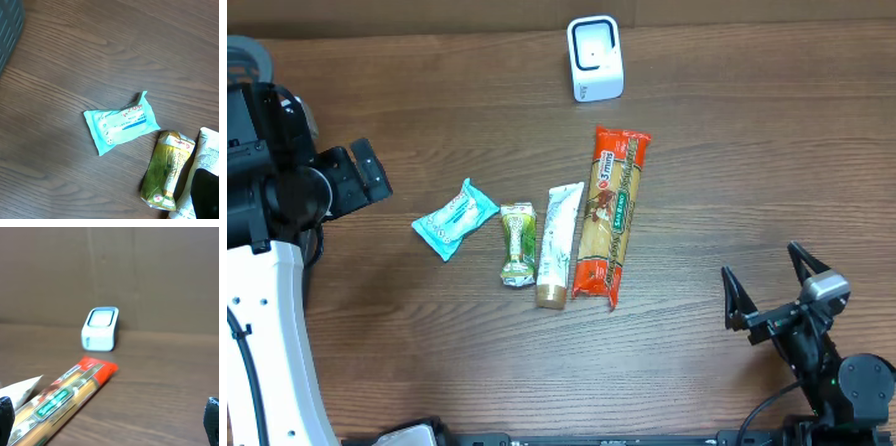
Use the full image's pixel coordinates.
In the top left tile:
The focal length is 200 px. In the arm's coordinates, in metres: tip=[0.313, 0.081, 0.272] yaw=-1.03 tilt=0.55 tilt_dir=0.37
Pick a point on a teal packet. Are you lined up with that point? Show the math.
Teal packet: at (121, 122)
Where the gripper would land: (69, 140)
Error right in the picture: about 0.090 m
Error up in the picture: about 0.035 m
Picture right, in the arm's axes = (cos(yaw), sin(yaw)) = (cos(-1.03), sin(-1.03)) = (0.515, -0.857)
Picture up, in the arm's axes = (-sin(yaw), cos(yaw)) = (0.857, 0.515)
Move = error right * picture right + error up * picture up = 0.090 * (0.515, -0.857) + 0.035 * (0.857, 0.515) = (0.076, -0.059) m
Target = tip + move = (0.313, 0.081) + (0.076, -0.059) = (0.389, 0.022) m
Length of the move = sqrt(0.076^2 + (-0.059)^2) = 0.096 m
Lined up (within 0.02 m)? 0.096 >= 0.02, so no
